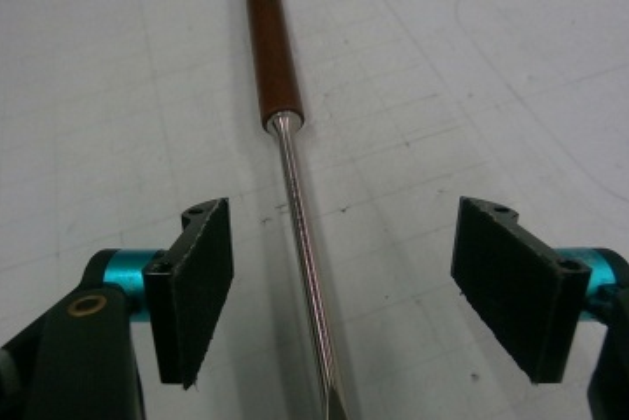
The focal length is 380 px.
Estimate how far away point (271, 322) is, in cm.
12.6
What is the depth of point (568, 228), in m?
0.135
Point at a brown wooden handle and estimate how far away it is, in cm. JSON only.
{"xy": [280, 98], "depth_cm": 14.6}
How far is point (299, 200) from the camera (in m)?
0.141
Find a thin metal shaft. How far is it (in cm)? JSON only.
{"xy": [283, 123], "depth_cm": 14.4}
